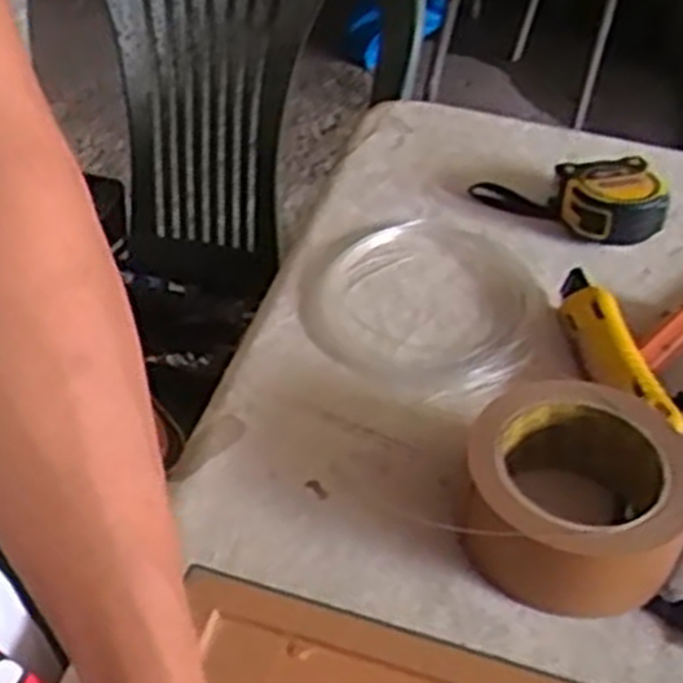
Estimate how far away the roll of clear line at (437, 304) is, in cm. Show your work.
Endpoints: (333, 250), (523, 365)
Real span ~ 13.9 cm
Span in the image = sqrt((523 - 333)**2 + (365 - 250)**2) = 222 px
Focal length ~ 1010 px
Depth = focal length * real span / span in the image = 1010 * 13.9 / 222 = 63.2 cm
